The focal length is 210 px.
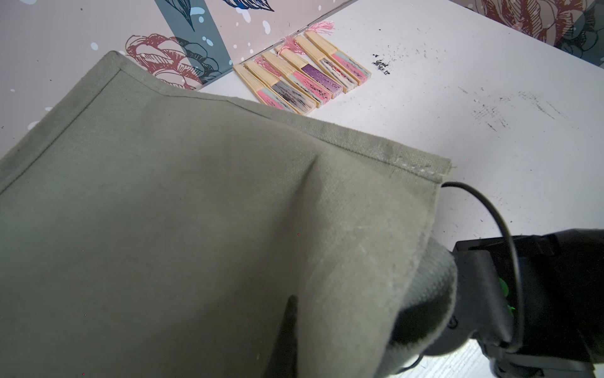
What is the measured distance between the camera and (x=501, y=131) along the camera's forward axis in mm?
352

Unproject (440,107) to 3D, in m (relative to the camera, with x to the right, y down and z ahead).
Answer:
(0.253, -0.132, 0.382)

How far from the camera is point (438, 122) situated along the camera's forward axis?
1.214 feet

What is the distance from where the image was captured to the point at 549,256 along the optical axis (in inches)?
5.04

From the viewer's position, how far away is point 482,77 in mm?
406

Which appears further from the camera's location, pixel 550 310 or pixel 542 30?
pixel 542 30

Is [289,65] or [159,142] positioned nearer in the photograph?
[159,142]

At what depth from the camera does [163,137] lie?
0.167 meters

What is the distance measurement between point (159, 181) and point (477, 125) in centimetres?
46.4

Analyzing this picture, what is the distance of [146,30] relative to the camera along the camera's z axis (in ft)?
1.269

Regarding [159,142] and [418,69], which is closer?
[159,142]

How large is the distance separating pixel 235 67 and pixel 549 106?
1.953 feet

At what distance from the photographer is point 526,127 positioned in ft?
1.153

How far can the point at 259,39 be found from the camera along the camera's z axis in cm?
51.2

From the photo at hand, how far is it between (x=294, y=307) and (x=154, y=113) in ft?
0.613

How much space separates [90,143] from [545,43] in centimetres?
75.5

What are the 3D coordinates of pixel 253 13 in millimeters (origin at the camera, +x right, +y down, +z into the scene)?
(-105, -359, 471)
